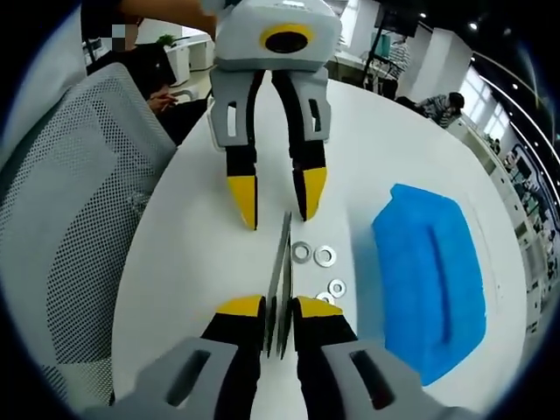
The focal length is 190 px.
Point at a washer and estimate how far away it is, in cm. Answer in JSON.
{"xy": [327, 262], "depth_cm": 14.7}
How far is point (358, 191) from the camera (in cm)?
20.0
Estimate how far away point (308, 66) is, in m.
0.097
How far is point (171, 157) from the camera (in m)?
0.206
